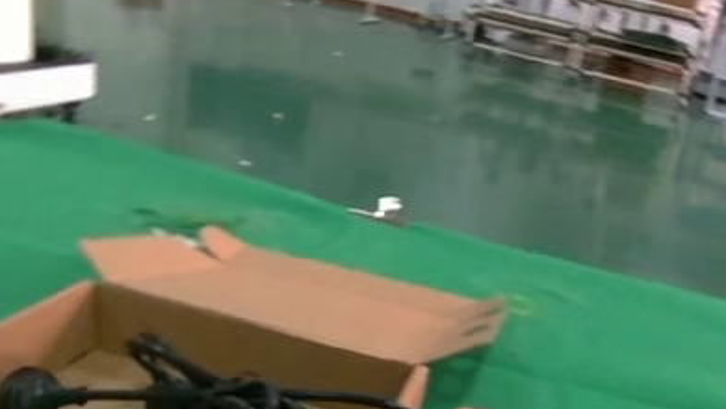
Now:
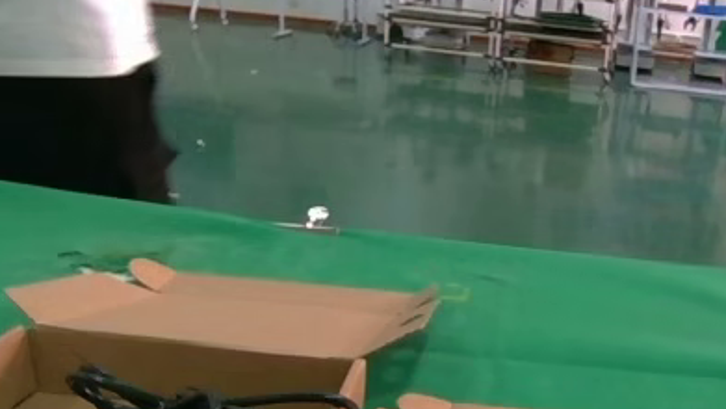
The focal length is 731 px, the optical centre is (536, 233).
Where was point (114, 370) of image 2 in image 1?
[173, 341]
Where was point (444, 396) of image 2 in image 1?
out of view
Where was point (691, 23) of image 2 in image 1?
out of view
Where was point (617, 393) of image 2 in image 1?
out of view
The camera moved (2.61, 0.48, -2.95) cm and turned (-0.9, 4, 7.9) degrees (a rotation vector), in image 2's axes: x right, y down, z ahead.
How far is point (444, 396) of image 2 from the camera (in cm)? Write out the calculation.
In image 1: out of view, so can't triangulate
Estimated depth ≈ 56.2 cm
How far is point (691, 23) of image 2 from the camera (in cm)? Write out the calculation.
In image 1: out of view, so can't triangulate
Estimated depth ≈ 580.2 cm
